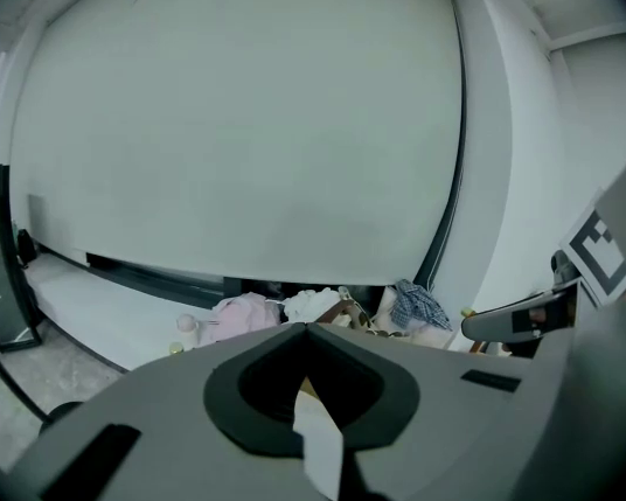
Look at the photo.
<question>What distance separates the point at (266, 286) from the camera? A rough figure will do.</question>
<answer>~35 inches</answer>
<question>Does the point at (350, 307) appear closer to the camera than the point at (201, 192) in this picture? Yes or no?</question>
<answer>no</answer>
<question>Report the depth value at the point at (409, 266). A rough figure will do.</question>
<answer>~31 inches</answer>
